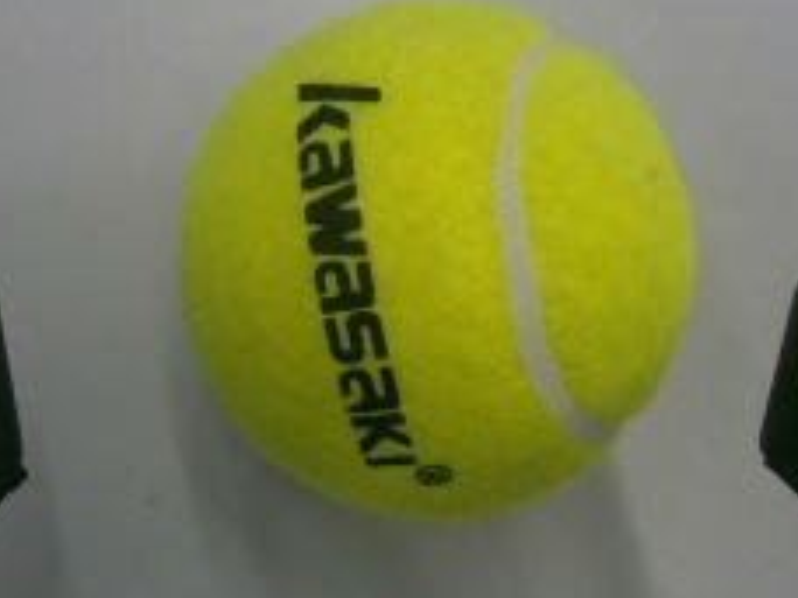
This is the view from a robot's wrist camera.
Question: Determine the physical width of the ball @ (435, 257). Report lengths in centimeters.
Answer: roughly 5.9 centimetres

Question: how far away is the ball @ (435, 257) from the camera in this shot
Report lengths in centimeters.
Answer: roughly 7.5 centimetres

